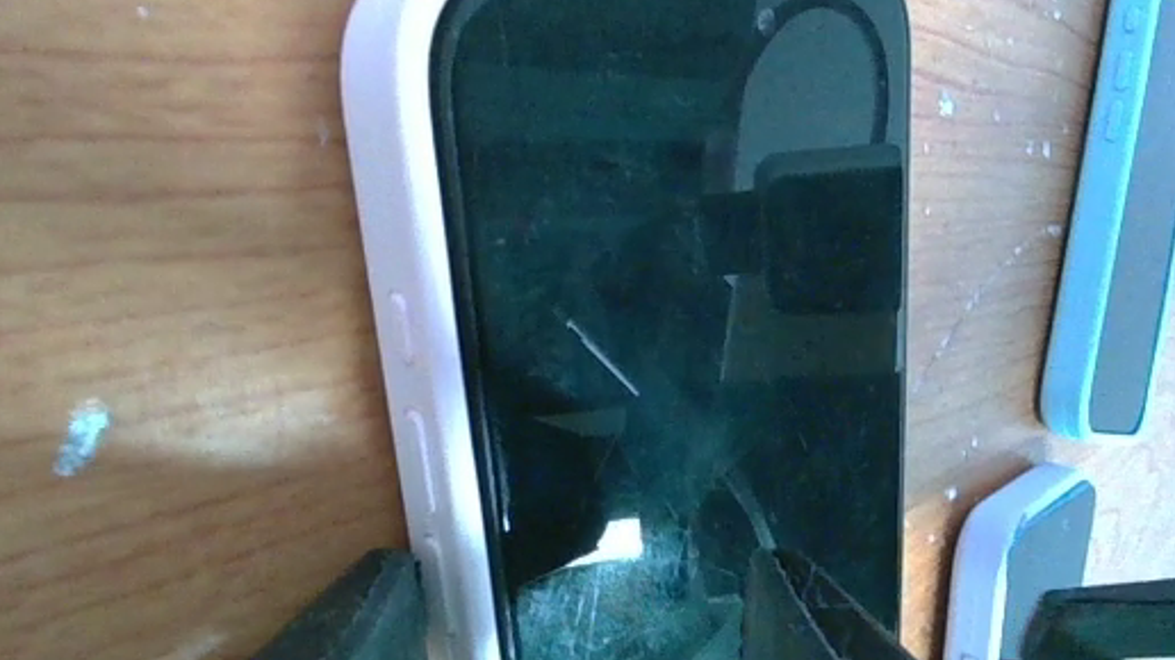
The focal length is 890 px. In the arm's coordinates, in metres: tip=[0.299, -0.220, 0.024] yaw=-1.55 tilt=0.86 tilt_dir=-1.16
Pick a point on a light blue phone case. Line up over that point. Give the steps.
Light blue phone case: pixel (1112, 139)
Where the gripper would land: (570, 597)
Error right in the image ≈ 0.211 m
Error up in the image ≈ 0.051 m
Image right, in the arm's axes = (cos(yaw), sin(yaw)) = (cos(-1.55), sin(-1.55)) = (0.021, -1.000)
Image up, in the arm's axes = (-sin(yaw), cos(yaw)) = (1.000, 0.021)
Move = error right × image right + error up × image up = 0.211 × (0.021, -1.000) + 0.051 × (1.000, 0.021) = (0.055, -0.210) m
Target = tip + move = (0.299, -0.220) + (0.055, -0.210) = (0.354, -0.430) m
Length of the move = √(0.055² + (-0.210)²) = 0.217 m
Lined up to begin with (within 0.02 m)? 0.217 ≥ 0.02, so no
